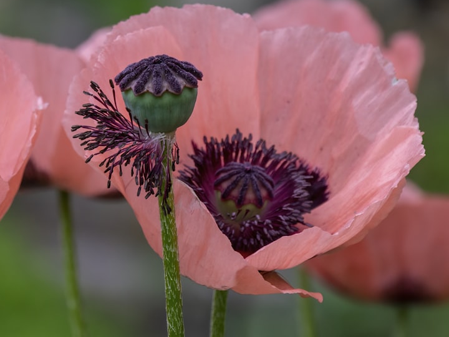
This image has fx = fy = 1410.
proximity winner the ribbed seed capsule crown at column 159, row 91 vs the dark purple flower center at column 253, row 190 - The ribbed seed capsule crown
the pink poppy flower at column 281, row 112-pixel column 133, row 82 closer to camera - Pixel column 133, row 82
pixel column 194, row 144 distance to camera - 0.483 m
